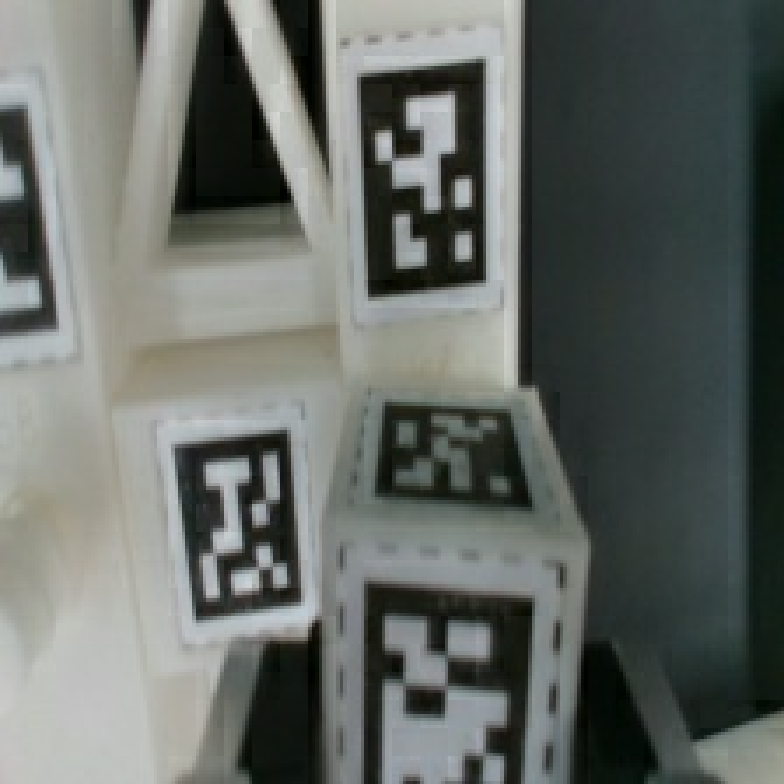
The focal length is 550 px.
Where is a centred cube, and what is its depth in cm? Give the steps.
Location: (456, 544)
Endpoints: (323, 588), (582, 588)
Size in the image = 582 − 323 = 259 px
Real size ≈ 3.1 cm
Distance from the camera = focal length × real size / size in the image = 550 × 3.1 / 259 = 6.6 cm
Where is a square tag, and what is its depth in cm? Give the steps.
Location: (421, 113)
Endpoints: (348, 176), (498, 176)
Size in the image = 498 − 348 = 150 px
Real size ≈ 2.4 cm
Distance from the camera = focal length × real size / size in the image = 550 × 2.4 / 150 = 8.8 cm
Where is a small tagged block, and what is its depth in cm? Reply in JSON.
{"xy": [36, 313], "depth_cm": 9.0}
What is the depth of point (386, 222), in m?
0.089
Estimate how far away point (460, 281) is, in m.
0.091
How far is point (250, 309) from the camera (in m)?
0.098
